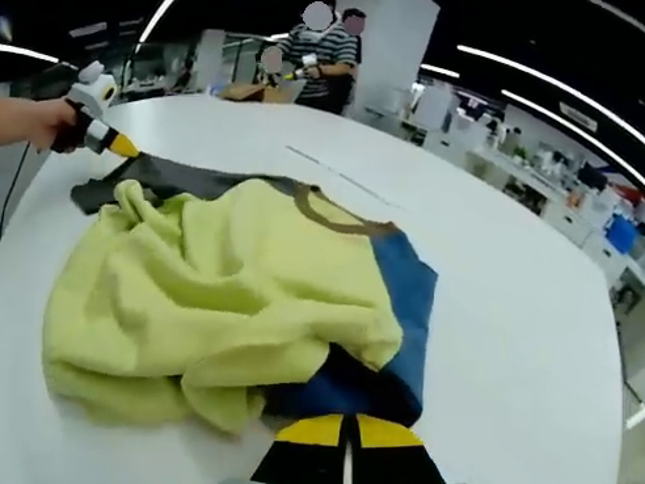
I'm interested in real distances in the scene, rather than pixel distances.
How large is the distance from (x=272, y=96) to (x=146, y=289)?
1.419 metres

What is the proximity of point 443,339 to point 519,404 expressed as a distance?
8.9 centimetres

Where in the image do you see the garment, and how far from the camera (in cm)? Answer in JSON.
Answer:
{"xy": [224, 297], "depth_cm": 13.0}

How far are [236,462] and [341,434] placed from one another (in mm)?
69

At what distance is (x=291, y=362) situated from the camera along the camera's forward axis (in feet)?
0.330

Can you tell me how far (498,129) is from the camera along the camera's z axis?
328.7cm

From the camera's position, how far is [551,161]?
383.8 centimetres

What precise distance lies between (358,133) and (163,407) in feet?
3.081

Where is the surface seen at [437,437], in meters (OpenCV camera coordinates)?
(0.069, 0.117, 0.127)

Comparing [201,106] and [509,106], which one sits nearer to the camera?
[201,106]

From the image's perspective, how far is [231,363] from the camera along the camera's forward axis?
97mm

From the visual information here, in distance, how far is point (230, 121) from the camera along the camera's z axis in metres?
0.744

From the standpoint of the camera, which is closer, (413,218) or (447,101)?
(413,218)

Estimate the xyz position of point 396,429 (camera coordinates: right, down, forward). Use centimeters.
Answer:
(2.5, 6.5, 7.8)

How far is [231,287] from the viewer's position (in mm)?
130

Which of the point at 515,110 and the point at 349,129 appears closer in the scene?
the point at 349,129

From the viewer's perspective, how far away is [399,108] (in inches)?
91.11

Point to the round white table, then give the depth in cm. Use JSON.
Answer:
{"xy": [513, 316], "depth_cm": 24.1}

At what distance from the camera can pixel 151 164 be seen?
0.307 metres
